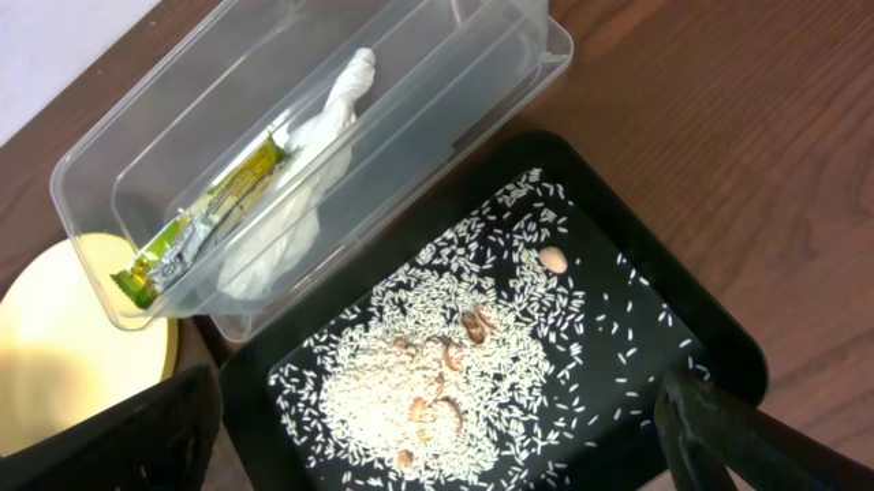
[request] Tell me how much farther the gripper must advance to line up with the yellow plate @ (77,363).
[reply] 21 cm
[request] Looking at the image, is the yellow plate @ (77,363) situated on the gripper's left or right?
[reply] Left
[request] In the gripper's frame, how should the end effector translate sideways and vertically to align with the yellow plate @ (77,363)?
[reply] Left 29 cm, down 17 cm
